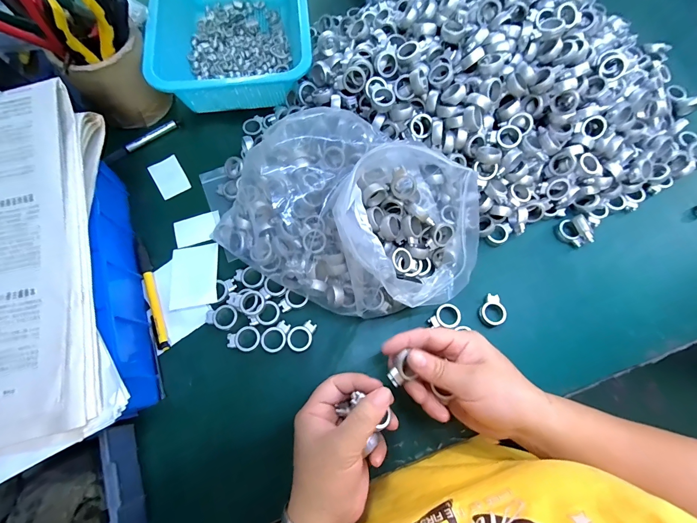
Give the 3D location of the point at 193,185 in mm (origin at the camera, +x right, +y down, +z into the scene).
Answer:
(-195, -95, 416)

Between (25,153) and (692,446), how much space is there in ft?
1.88

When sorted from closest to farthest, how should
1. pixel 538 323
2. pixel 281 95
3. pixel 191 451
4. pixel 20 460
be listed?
pixel 20 460
pixel 191 451
pixel 538 323
pixel 281 95

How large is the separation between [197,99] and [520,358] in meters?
0.49

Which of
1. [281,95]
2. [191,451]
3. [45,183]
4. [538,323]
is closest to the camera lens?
[45,183]

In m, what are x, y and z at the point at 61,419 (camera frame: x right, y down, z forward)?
(-0.199, 0.110, 0.230)

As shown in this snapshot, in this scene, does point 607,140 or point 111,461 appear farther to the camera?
point 607,140

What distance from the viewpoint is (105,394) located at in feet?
0.79

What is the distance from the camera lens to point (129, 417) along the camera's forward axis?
31.2cm

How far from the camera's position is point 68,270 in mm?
254

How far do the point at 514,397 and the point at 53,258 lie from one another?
1.210 ft

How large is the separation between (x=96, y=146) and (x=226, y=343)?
0.22m

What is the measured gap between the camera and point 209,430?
1.072 feet

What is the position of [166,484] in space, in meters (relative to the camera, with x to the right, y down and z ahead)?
(-0.171, 0.209, 0.310)

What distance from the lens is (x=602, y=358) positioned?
34.8 centimetres

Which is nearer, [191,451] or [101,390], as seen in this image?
[101,390]

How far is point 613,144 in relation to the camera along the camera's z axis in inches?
14.92

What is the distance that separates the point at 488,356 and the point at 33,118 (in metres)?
0.41

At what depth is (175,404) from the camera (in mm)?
332

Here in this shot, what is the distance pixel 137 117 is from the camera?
0.42 meters

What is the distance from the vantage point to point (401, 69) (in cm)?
38.1

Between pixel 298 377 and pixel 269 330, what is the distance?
57mm

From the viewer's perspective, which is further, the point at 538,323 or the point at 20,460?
the point at 538,323
